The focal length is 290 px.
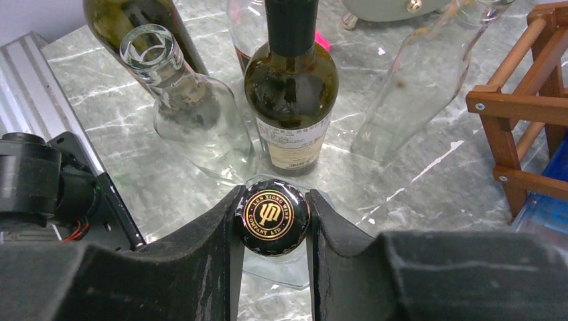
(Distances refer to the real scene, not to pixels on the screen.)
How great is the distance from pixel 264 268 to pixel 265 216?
0.907 feet

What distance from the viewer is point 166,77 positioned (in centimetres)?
16.0

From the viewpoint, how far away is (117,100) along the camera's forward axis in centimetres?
43.1

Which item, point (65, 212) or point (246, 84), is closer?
point (246, 84)

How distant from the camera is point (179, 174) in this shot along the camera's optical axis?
398mm

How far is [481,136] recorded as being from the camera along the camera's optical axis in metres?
0.409

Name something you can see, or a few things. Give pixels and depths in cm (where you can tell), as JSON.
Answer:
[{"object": "dark green labelled bottle", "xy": [291, 93], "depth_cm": 20.4}, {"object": "uncapped clear bottle", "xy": [191, 110]}, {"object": "clear glass wine bottle", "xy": [271, 218]}]

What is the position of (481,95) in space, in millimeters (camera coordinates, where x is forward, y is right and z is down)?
(248, 166, -54)

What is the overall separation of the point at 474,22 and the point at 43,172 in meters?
0.376

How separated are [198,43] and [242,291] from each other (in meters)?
0.370

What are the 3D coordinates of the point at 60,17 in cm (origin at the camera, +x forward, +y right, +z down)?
(46.8, -37.2, -23.0)

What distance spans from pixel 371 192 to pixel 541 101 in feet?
0.687

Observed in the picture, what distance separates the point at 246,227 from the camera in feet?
0.365

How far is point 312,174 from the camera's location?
39.7 centimetres

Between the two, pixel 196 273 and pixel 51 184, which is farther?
pixel 51 184

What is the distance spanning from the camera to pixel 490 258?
0.033m

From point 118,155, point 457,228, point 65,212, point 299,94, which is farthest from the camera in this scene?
point 118,155

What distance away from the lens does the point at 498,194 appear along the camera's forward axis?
0.385 metres
